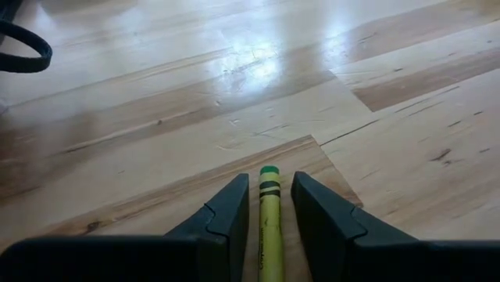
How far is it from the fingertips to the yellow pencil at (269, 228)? 2.6 cm, roughly.
